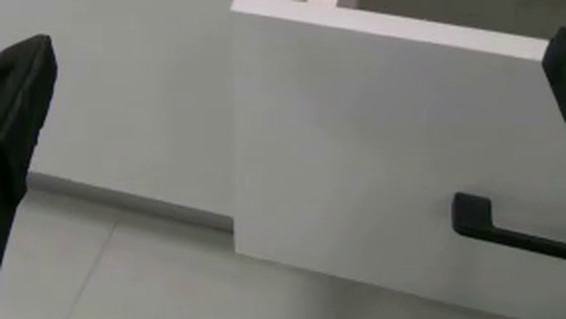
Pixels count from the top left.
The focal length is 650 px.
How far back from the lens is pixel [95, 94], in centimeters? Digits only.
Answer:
63.3
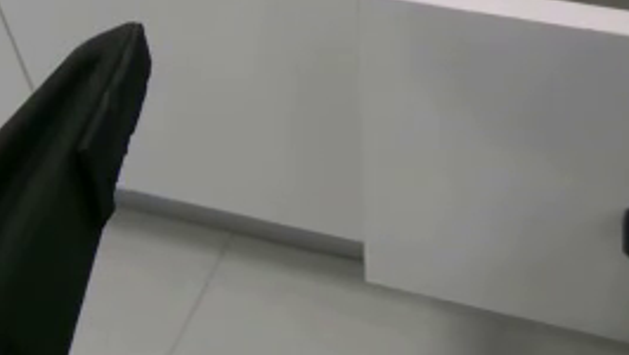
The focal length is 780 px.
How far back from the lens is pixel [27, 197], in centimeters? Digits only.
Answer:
9.3
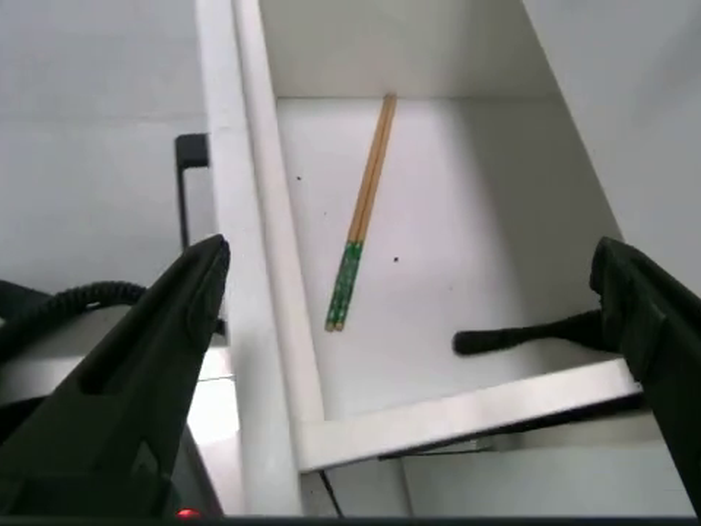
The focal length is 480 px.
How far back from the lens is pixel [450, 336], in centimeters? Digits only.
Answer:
36.5
